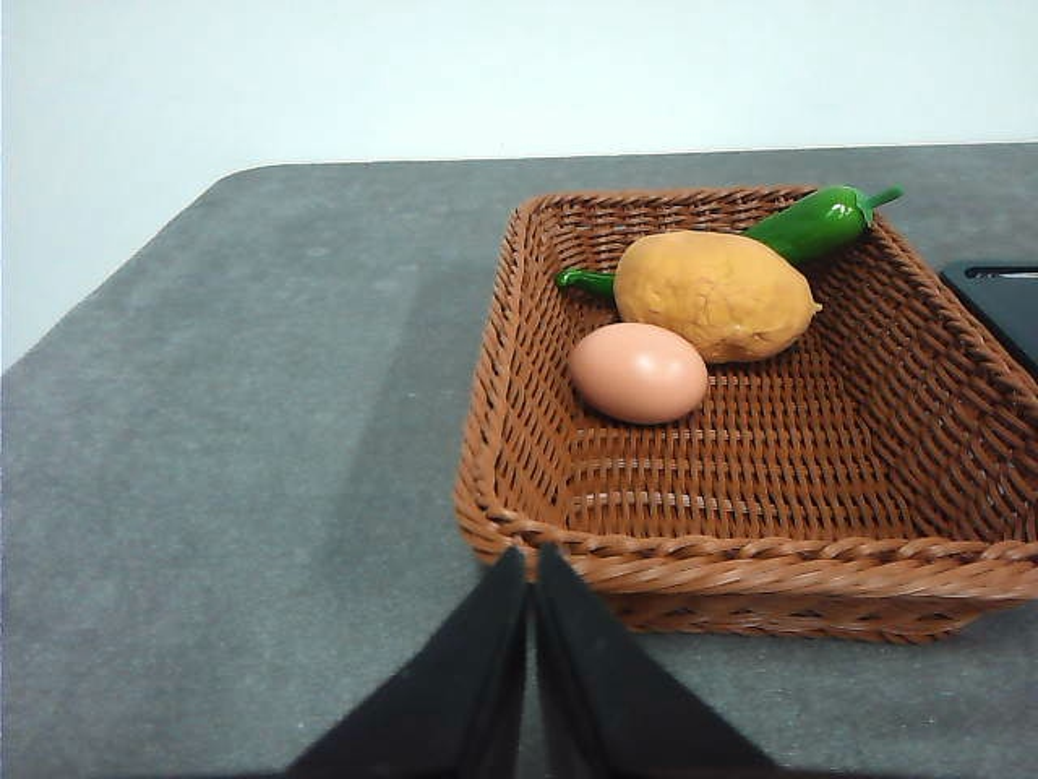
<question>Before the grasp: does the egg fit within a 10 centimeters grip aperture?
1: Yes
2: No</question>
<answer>1</answer>
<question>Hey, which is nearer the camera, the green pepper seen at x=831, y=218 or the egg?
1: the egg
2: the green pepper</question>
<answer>1</answer>
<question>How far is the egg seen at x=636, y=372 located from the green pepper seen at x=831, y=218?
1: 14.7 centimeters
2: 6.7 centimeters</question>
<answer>1</answer>
